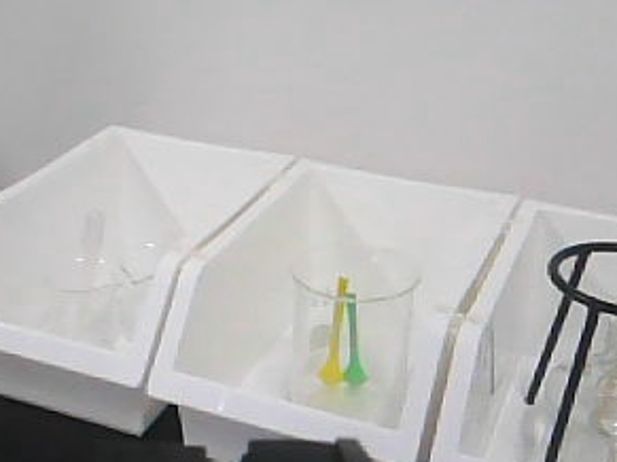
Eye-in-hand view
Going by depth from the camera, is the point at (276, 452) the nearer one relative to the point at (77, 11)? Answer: yes
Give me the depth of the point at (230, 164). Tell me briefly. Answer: The point at (230, 164) sits about 773 mm away.
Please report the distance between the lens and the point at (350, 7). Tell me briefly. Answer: Approximately 762 mm.
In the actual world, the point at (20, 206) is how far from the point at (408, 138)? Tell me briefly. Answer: That's roughly 288 mm.
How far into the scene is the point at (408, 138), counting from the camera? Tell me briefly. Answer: The point at (408, 138) sits about 785 mm away.
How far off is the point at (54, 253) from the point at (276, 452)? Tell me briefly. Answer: About 632 mm, straight-line.
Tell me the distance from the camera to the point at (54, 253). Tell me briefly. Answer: The point at (54, 253) sits about 721 mm away.
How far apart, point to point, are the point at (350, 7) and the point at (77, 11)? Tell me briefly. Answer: roughly 235 mm
